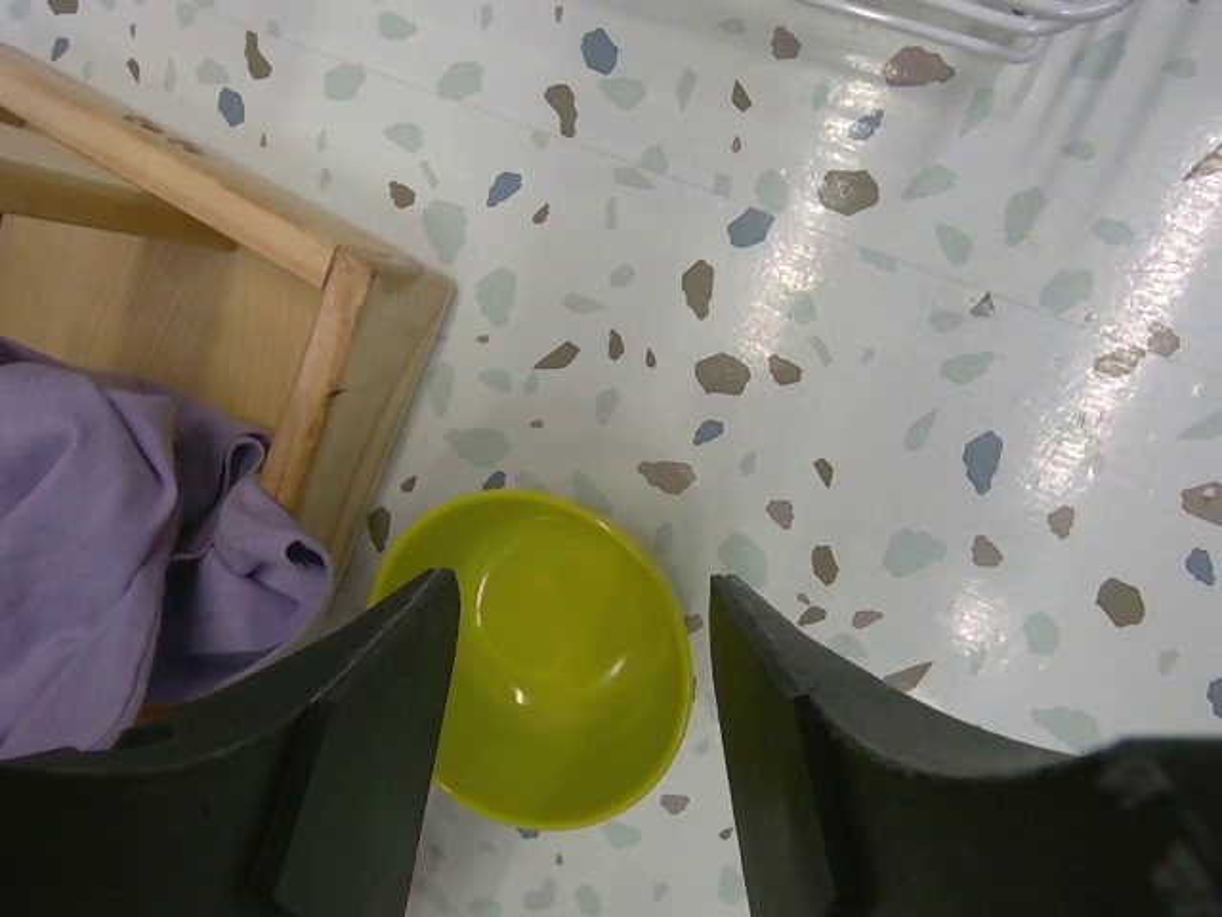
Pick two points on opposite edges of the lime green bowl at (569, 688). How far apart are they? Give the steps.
Real size ~ 11.0 cm
Edges: (487, 491), (599, 820)
Apparent size = sqrt((599 - 487)**2 + (820 - 491)**2) = 348 px
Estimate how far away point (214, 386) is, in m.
0.311
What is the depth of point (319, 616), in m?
0.228
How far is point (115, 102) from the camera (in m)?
0.301
